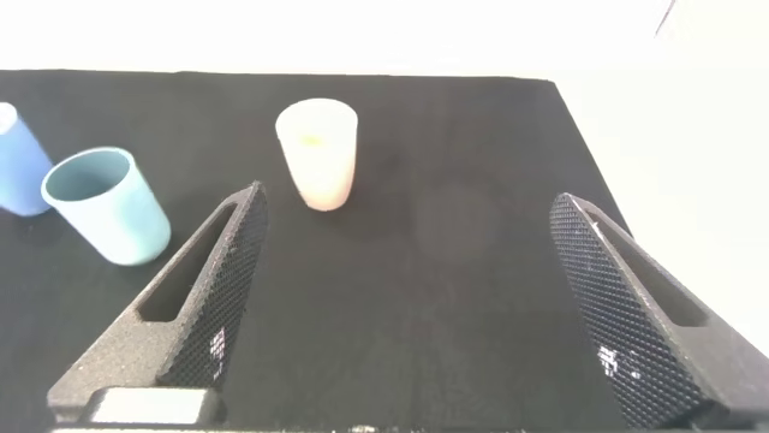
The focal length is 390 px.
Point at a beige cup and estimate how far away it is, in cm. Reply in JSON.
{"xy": [320, 153], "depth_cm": 37.1}
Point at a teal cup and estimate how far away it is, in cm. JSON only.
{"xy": [108, 206], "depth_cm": 33.1}
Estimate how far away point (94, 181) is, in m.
0.369
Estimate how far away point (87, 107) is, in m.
0.565
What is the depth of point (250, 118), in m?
0.551
